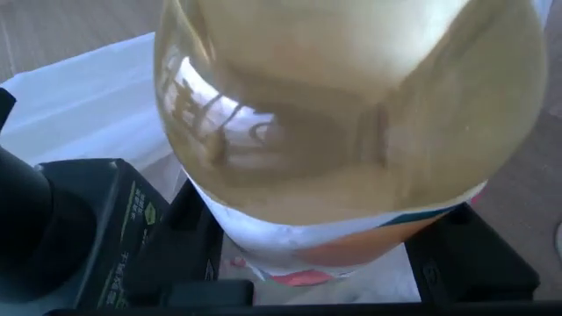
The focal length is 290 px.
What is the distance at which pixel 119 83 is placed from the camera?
193mm

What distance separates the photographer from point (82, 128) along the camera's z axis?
0.183 metres

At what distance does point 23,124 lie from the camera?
0.165m

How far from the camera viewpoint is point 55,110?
17.4cm

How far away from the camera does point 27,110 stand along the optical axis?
16.6 centimetres

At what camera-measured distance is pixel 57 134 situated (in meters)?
0.175

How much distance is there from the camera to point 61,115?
0.176 metres

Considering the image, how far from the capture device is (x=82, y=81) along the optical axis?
181mm
